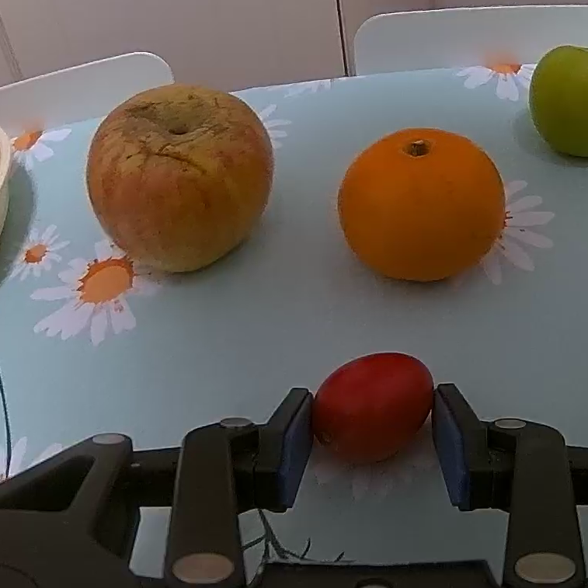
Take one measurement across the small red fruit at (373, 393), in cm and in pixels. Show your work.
Physical span ≈ 2.8 cm
Endpoints: (373, 354), (373, 464)
Span in the image = 464 - 354 = 110 px
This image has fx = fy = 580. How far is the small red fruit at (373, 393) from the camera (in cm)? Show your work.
Distance from the camera = focal length * physical span / span in the image = 580 * 2.8 / 110 = 14.8 cm
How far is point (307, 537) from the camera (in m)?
0.145
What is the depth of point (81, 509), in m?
0.069
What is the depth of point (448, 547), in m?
0.140
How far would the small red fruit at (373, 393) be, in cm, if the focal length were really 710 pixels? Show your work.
Distance from the camera = focal length * physical span / span in the image = 710 * 2.8 / 110 = 18.1 cm
